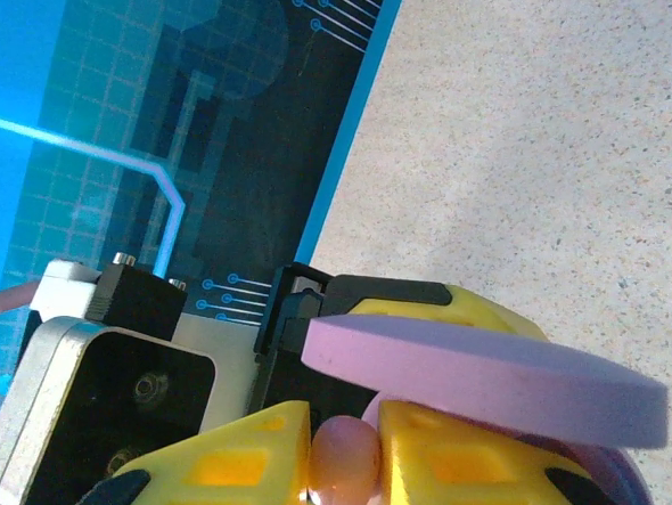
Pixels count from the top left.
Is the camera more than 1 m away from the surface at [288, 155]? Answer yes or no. No.
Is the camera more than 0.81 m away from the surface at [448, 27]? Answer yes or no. No.
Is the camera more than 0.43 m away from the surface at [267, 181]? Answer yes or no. Yes.
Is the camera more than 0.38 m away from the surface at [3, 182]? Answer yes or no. Yes.
